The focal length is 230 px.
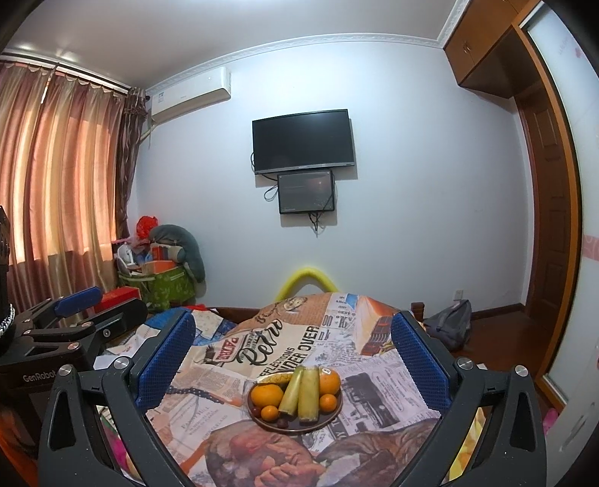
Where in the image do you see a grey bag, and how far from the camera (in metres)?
[448,325], 1.258 metres

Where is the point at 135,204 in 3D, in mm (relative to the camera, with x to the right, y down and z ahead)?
(-1654, -413, 1946)

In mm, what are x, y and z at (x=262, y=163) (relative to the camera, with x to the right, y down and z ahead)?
(-263, -584, 1623)

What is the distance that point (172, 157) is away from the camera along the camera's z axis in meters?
1.827

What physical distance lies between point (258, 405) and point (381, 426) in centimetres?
23.5

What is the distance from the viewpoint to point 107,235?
1492mm

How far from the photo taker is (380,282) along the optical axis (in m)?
1.672

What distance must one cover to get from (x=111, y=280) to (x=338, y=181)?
1977 mm

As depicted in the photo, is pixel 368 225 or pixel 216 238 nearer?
pixel 368 225

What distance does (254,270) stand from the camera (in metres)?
1.813

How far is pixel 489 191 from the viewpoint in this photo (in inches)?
55.89

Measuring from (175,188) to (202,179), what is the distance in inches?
11.84

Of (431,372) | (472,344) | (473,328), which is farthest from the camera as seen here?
(473,328)

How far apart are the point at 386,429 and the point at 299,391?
18.4 centimetres

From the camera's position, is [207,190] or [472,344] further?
[207,190]

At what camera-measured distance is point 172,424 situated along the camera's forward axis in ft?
0.970

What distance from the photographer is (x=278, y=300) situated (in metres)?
1.772

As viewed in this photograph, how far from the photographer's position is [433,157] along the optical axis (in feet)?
4.859
